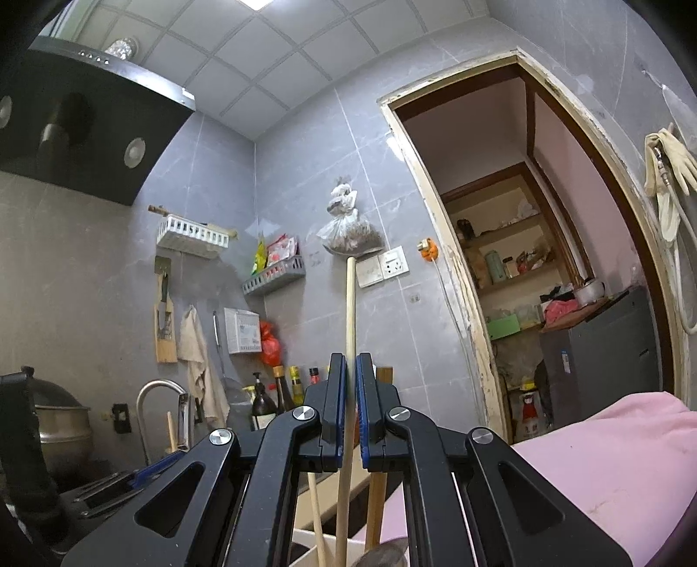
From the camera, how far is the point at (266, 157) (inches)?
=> 51.0 inches
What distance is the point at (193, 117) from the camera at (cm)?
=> 100.4 centimetres
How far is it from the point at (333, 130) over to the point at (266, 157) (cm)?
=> 44.5 centimetres
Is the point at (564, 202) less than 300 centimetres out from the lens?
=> Yep
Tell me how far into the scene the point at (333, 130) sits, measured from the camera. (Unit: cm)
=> 106.0 centimetres
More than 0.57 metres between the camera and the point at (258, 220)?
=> Yep
